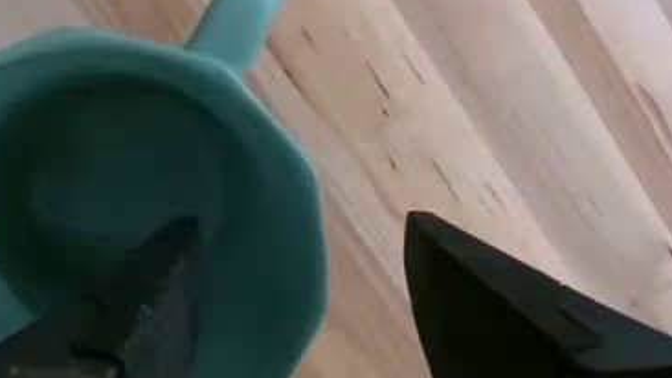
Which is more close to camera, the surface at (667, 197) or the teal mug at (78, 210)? The teal mug at (78, 210)
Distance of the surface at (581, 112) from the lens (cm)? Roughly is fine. 24 cm
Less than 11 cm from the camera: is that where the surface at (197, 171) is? No
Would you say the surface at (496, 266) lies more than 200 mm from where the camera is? No
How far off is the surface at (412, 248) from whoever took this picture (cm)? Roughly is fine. 10 cm
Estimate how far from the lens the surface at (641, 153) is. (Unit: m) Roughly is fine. 0.25 m
